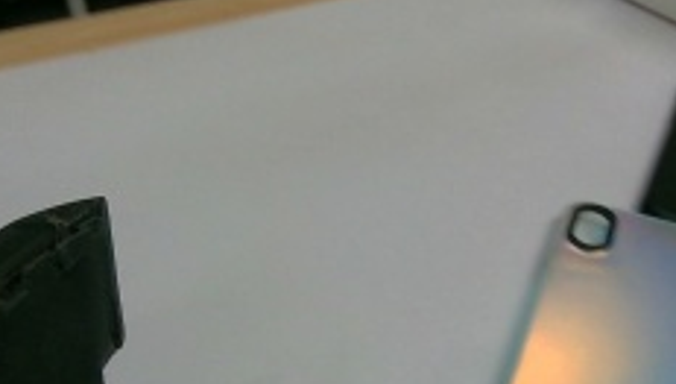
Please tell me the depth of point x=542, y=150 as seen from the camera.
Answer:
32.9 cm.
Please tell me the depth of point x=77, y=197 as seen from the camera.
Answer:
29.4 cm.
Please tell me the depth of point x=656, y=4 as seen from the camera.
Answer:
45.5 cm.
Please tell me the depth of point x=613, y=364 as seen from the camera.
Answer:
22.5 cm.
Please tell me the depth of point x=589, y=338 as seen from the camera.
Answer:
23.4 cm.
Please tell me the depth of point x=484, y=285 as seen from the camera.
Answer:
25.5 cm.
